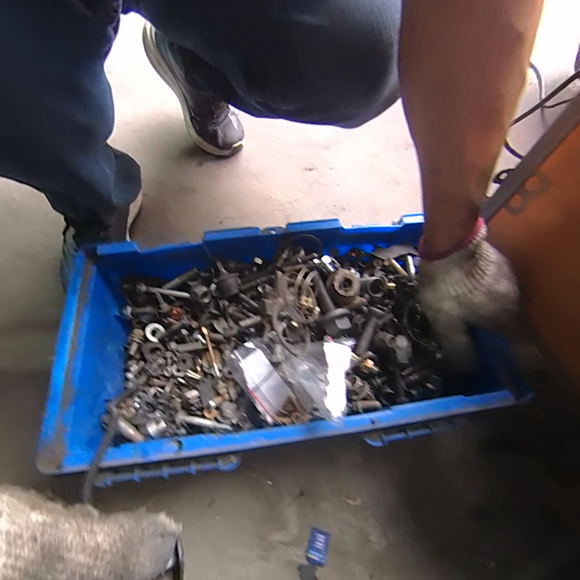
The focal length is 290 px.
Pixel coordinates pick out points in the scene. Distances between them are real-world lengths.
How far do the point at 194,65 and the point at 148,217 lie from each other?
260 millimetres

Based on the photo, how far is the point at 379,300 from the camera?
347 millimetres

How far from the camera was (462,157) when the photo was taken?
0.23m

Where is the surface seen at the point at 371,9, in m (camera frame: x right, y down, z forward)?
(0.065, -0.225, 0.235)

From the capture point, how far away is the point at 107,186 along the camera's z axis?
0.31 meters

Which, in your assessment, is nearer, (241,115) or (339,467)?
(339,467)

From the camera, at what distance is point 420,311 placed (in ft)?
1.10

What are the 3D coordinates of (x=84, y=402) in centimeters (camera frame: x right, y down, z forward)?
(-20.3, 11.1, 28.8)

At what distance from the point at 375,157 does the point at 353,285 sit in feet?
1.41

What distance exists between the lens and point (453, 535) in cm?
36.0

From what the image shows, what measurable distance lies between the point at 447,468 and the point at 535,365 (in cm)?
17.3

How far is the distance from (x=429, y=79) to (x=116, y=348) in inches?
16.32

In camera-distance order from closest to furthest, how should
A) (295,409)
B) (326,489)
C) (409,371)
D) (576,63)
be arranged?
(295,409) < (409,371) < (326,489) < (576,63)

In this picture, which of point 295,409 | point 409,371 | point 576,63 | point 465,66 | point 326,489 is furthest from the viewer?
point 576,63

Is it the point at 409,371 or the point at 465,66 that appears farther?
the point at 409,371

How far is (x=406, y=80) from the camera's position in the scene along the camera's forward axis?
238 millimetres

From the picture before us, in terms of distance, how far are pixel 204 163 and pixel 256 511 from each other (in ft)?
1.97

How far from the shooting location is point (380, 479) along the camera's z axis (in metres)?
0.38

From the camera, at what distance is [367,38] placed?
9.43 inches

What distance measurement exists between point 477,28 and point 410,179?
453mm

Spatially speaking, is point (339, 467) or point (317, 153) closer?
point (339, 467)

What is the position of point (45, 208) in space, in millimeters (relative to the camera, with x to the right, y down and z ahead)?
(-457, -152, 546)

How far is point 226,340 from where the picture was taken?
0.34 meters
